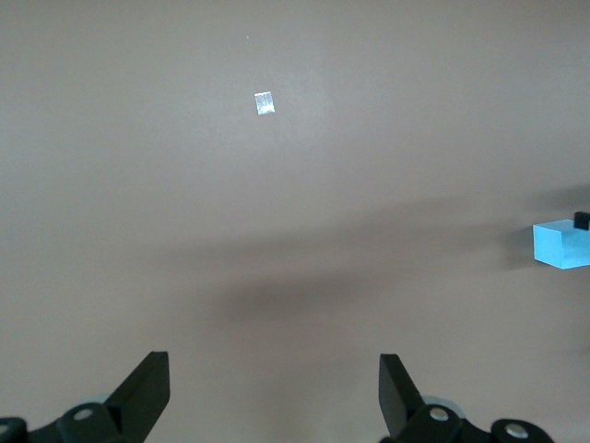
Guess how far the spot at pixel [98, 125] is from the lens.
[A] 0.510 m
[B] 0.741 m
A
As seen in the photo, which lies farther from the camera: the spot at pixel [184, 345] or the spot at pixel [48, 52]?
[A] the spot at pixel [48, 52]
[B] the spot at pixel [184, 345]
B
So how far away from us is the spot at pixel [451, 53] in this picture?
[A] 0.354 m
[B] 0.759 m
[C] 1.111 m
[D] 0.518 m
D
